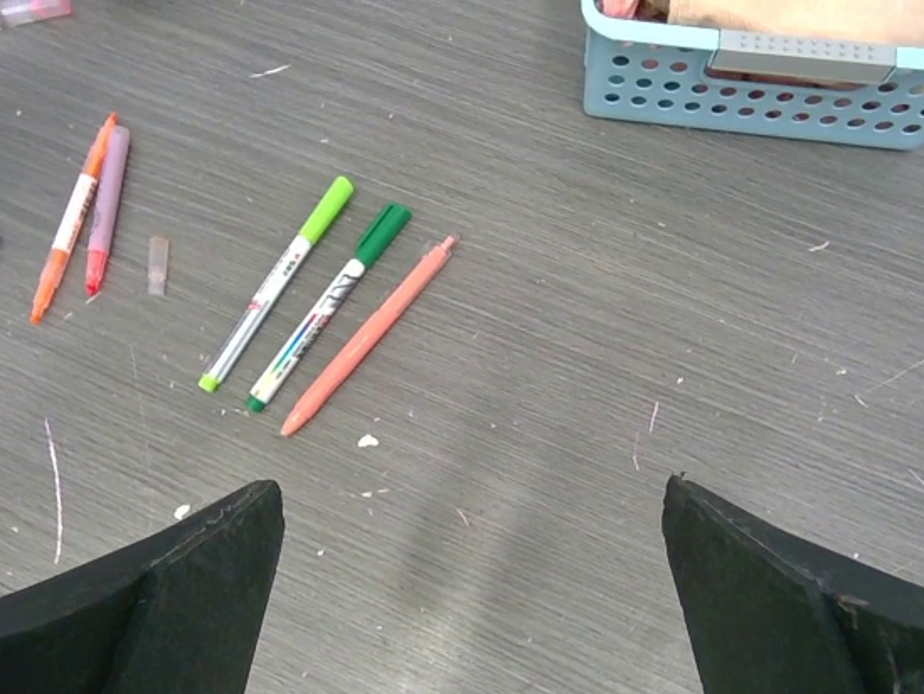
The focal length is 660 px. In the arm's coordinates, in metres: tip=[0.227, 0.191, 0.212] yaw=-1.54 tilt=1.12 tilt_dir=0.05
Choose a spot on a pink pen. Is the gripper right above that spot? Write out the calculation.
Pink pen: at (105, 214)
Spot straight below the gripper: (489, 538)
Offset right in the image ≈ -0.221 m
Offset up in the image ≈ 0.184 m
Image right, in the arm's axes = (cos(yaw), sin(yaw)) = (cos(-1.54), sin(-1.54)) = (0.031, -1.000)
Image up, in the arm's axes = (-sin(yaw), cos(yaw)) = (1.000, 0.031)
Move = offset right · image right + offset up · image up = -0.221 · (0.031, -1.000) + 0.184 · (1.000, 0.031) = (0.177, 0.227) m
Target = tip + move = (0.227, 0.191) + (0.177, 0.227) = (0.404, 0.418) m
Distance to move = √(0.177² + 0.227²) = 0.288 m
Lined up (within 0.02 m)? 0.288 ≥ 0.02, so no
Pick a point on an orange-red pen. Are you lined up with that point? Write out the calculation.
Orange-red pen: at (64, 243)
Spot straight below the gripper: (489, 538)
Offset right in the image ≈ -0.244 m
Offset up in the image ≈ 0.167 m
Image right, in the arm's axes = (cos(yaw), sin(yaw)) = (cos(-1.54), sin(-1.54)) = (0.031, -1.000)
Image up, in the arm's axes = (-sin(yaw), cos(yaw)) = (1.000, 0.031)
Move = offset right · image right + offset up · image up = -0.244 · (0.031, -1.000) + 0.167 · (1.000, 0.031) = (0.159, 0.249) m
Target = tip + move = (0.227, 0.191) + (0.159, 0.249) = (0.386, 0.440) m
Distance to move = √(0.159² + 0.249²) = 0.295 m
Lined up (within 0.02 m)? 0.295 ≥ 0.02, so no
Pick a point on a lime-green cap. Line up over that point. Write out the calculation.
Lime-green cap: at (340, 192)
Spot straight below the gripper: (489, 538)
Offset right in the image ≈ -0.082 m
Offset up in the image ≈ 0.191 m
Image right, in the arm's axes = (cos(yaw), sin(yaw)) = (cos(-1.54), sin(-1.54)) = (0.031, -1.000)
Image up, in the arm's axes = (-sin(yaw), cos(yaw)) = (1.000, 0.031)
Move = offset right · image right + offset up · image up = -0.082 · (0.031, -1.000) + 0.191 · (1.000, 0.031) = (0.188, 0.088) m
Target = tip + move = (0.227, 0.191) + (0.188, 0.088) = (0.415, 0.279) m
Distance to move = √(0.188² + 0.088²) = 0.208 m
Lined up to begin with (within 0.02 m)? 0.208 ≥ 0.02, so no
